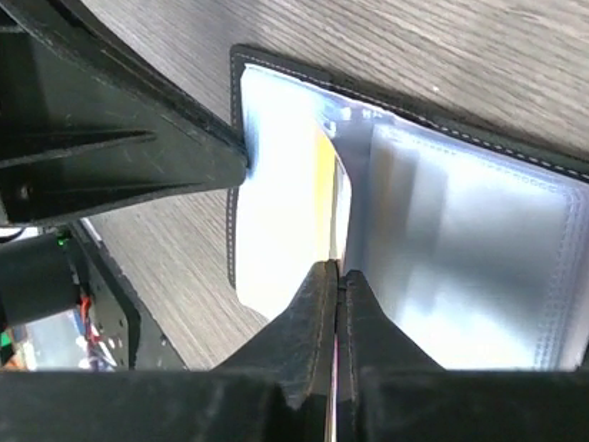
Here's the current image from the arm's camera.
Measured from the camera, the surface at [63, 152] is 17.9 cm away.
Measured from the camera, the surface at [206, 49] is 22.8 cm away.
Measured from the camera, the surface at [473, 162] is 13.0 cm away.
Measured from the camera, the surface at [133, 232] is 35.6 cm away.
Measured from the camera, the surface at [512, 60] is 11.9 cm away.
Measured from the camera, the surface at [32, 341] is 74.9 cm away.
